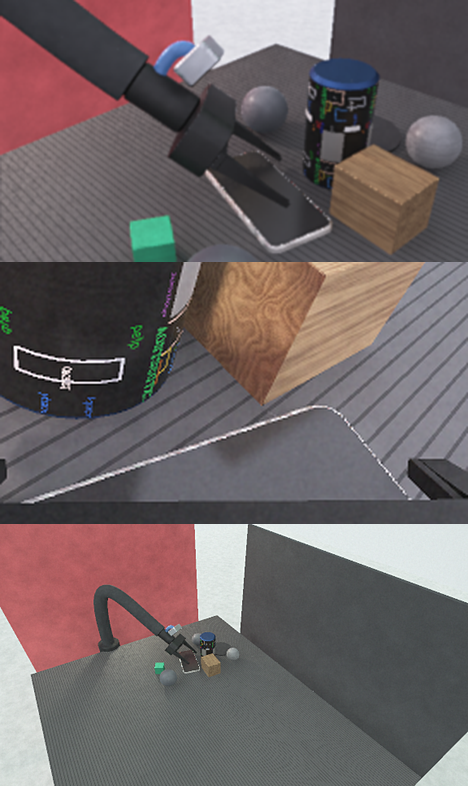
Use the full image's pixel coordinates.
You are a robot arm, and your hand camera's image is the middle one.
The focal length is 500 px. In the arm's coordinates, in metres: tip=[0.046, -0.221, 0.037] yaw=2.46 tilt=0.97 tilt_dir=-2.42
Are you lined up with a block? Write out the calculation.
Block: pixel (302, 271)
Going straight down, the gripper lands at: (197, 497)
Offset right in the image ≈ 0.019 m
Offset up in the image ≈ 0.049 m
Image right, in the arm's axes = (cos(yaw), sin(yaw)) = (cos(2.46), sin(2.46)) = (-0.777, 0.630)
Image up, in the arm's axes = (-sin(yaw), cos(yaw)) = (-0.630, -0.777)
Move = offset right × image right + offset up × image up = 0.019 × (-0.777, 0.630) + 0.049 × (-0.630, -0.777) = (-0.046, -0.026) m
New position = tip + move = (0.046, -0.221) + (-0.046, -0.026) = (0.000, -0.247) m
Distance to move = √((-0.046)² + (-0.026)²) = 0.053 m
Lined up (within 0.02 m)? 0.053 ≥ 0.02, so no
